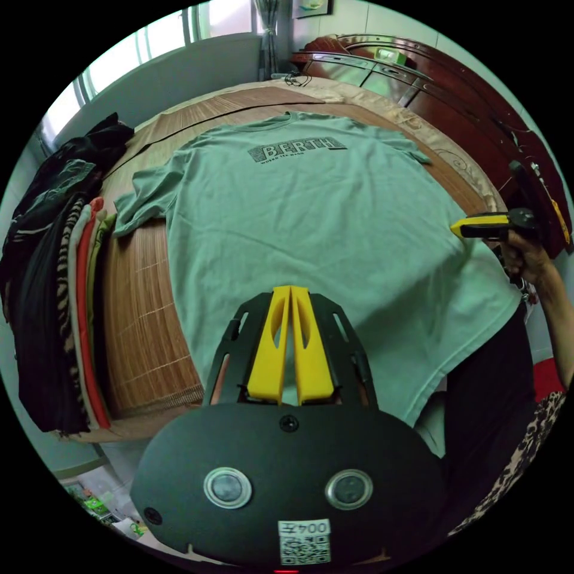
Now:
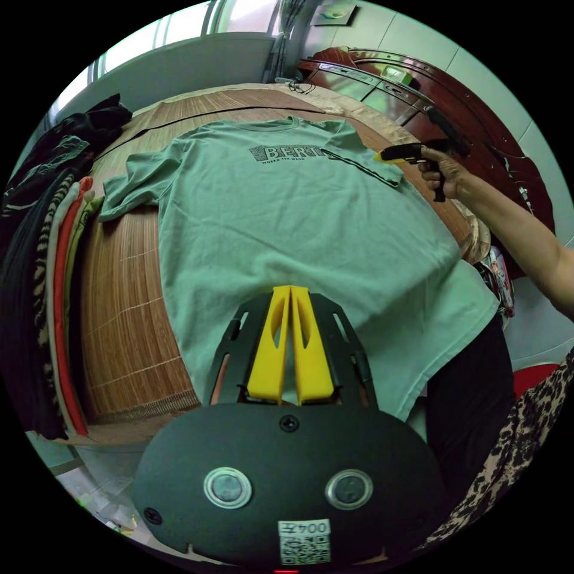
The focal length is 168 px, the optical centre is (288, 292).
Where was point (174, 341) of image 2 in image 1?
[184, 342]
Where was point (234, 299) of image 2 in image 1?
[237, 302]
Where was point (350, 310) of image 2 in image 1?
[353, 306]
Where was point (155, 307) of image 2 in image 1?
[168, 311]
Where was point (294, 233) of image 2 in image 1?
[294, 231]
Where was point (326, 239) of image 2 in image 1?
[327, 233]
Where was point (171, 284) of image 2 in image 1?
[180, 290]
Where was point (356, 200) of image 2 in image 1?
[359, 189]
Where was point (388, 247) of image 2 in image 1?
[396, 236]
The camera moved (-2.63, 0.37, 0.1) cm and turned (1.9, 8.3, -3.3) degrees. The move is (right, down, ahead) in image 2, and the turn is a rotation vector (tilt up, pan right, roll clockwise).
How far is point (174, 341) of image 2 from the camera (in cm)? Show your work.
Same point in image 1: (184, 342)
Lens distortion: too large to triangulate
Depth by eye ≈ 14.3 cm
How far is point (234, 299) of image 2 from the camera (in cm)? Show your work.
Same point in image 1: (237, 302)
Lens distortion: small
With the camera's turn undone = (237, 302) rotated by (-1.9, -8.3, 3.3) degrees = (208, 304)
Shift in x = 208 − 234 = -26 px
Pixels from centre = 208 − 288 = -80 px
Depth = (focal length × move right − pixels from centre × move ahead) / shift = (168 × (-2.63) − (-80) × 0.1) / (-26) = (-441.84 − (-8)) / (-26) = -433.84 / (-26) = 16.7 cm
